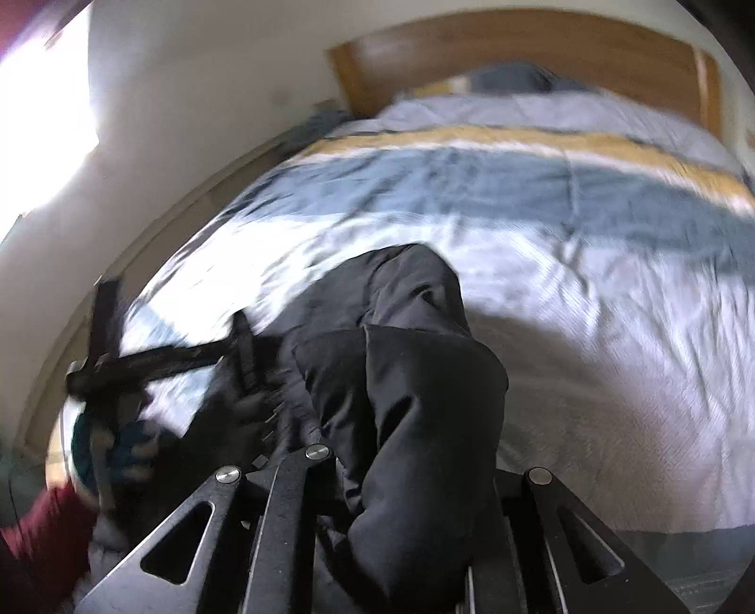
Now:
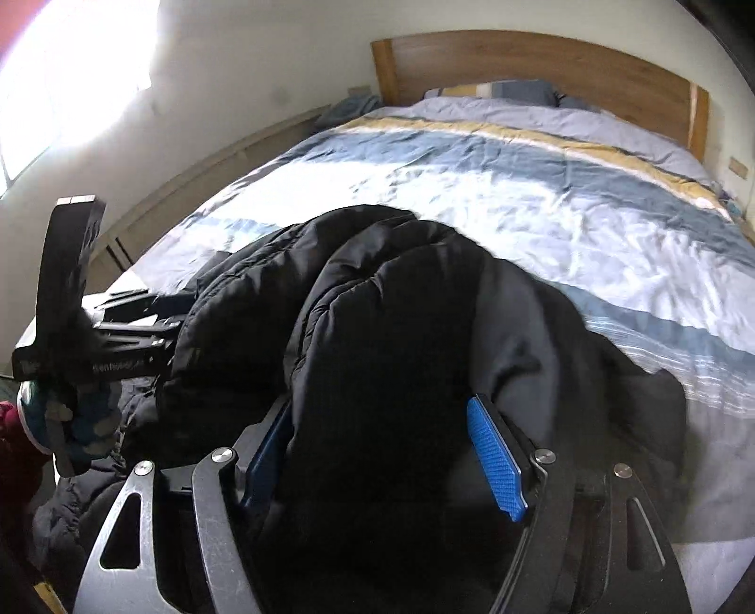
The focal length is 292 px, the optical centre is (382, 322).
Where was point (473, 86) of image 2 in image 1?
[447, 82]
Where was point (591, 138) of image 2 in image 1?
[596, 127]
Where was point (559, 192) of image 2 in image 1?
[561, 245]
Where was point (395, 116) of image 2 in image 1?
[357, 133]
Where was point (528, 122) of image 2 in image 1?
[516, 116]
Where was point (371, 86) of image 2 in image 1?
[336, 98]
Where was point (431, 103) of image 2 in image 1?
[398, 110]
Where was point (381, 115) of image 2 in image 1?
[343, 133]
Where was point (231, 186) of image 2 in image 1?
[174, 257]
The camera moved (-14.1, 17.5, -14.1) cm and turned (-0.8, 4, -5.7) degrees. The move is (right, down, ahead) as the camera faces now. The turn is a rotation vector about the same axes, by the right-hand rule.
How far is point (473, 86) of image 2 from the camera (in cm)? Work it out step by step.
In image 1: (447, 82)
Lens distortion: too large to triangulate
Estimated depth ≈ 101.6 cm
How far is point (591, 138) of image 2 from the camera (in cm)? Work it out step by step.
In image 1: (596, 127)
Lens distortion: too large to triangulate
Estimated depth ≈ 69.5 cm
